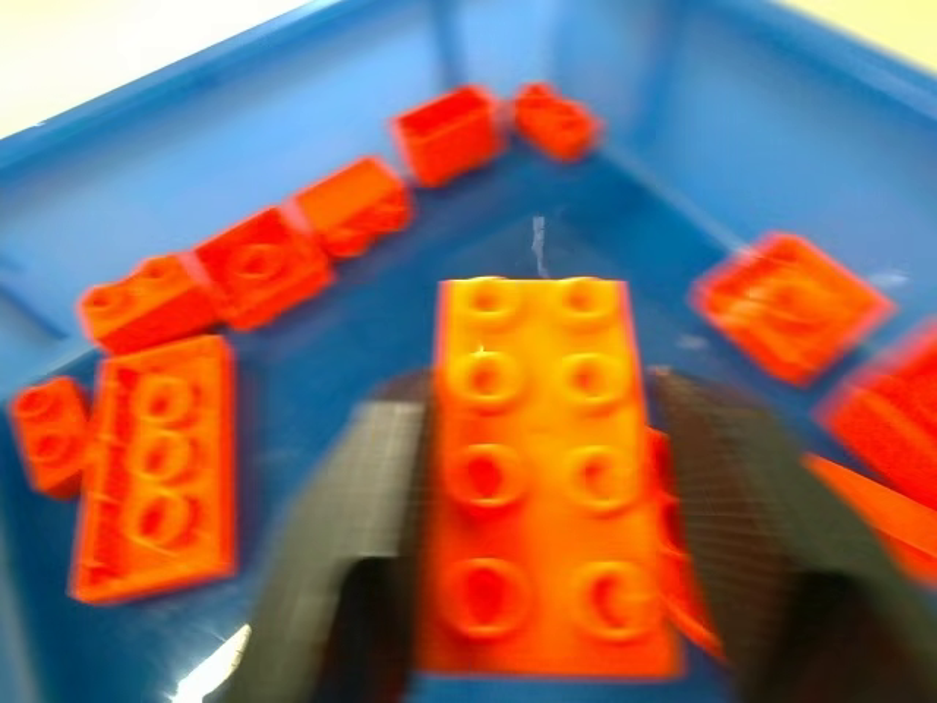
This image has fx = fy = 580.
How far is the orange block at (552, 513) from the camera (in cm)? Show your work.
Actual size ~ 6.7 cm
Opposite edges: (549, 675), (558, 279)
Size in the image = sqrt((558 - 549)**2 + (675 - 279)**2) = 396 px
Depth = focal length * actual size / size in the image = 580 * 6.7 / 396 = 9.8 cm
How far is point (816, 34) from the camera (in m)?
0.131
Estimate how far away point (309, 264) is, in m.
0.171
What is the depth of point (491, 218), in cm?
18.7
